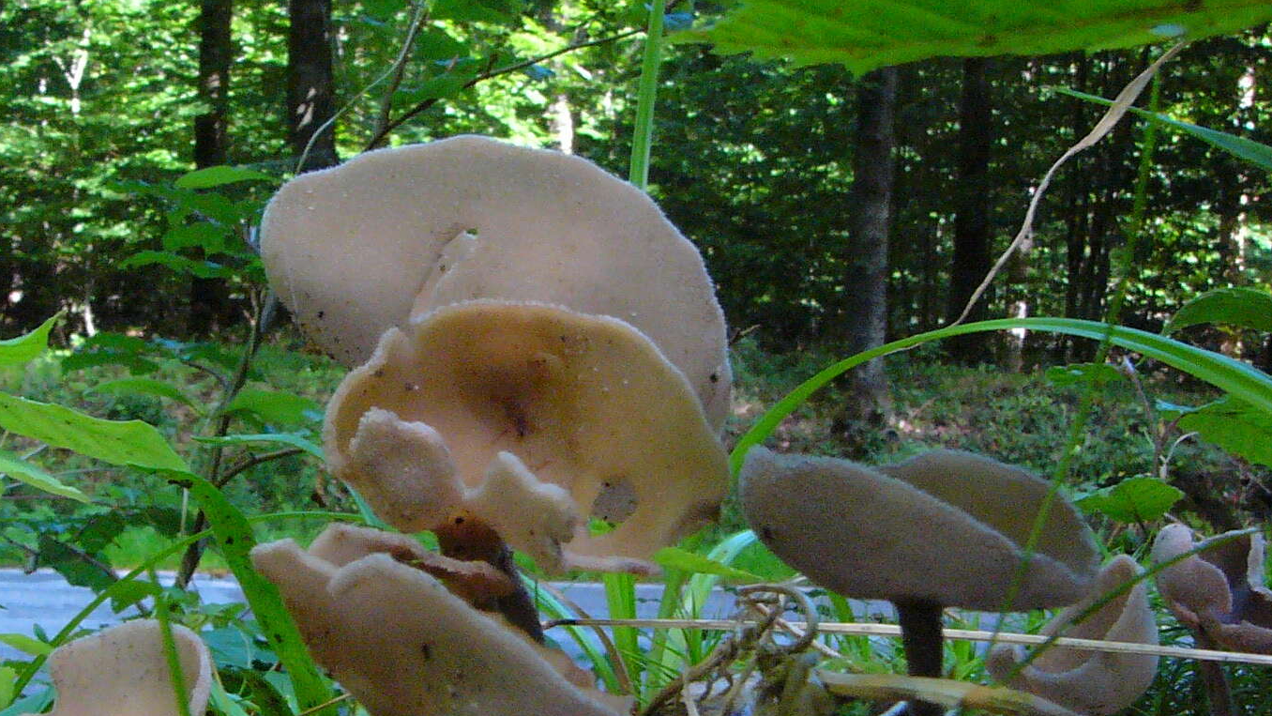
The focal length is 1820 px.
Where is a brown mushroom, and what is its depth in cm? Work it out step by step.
Pixel: (489, 249)
Edge pixels: (264, 219), (709, 283)
Span in pixels = √((709 - 264)² + (283 - 219)²) = 450 px
Actual span ≈ 4.0 cm
Depth = focal length × actual span / span in pixels = 1820 × 4.0 / 450 = 16.2 cm
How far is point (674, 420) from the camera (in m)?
0.153
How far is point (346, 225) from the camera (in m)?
0.163
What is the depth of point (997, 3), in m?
0.137
